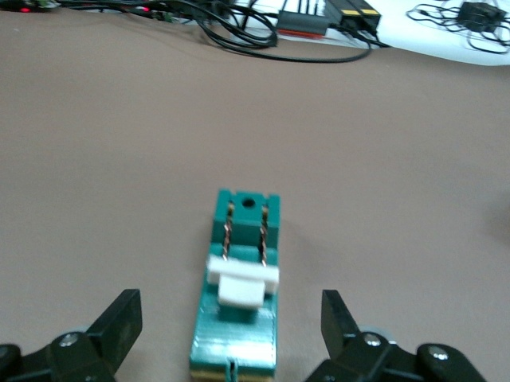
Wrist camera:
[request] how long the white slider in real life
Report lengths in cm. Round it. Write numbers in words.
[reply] Four centimetres
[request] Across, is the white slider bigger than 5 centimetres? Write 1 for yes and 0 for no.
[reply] 0
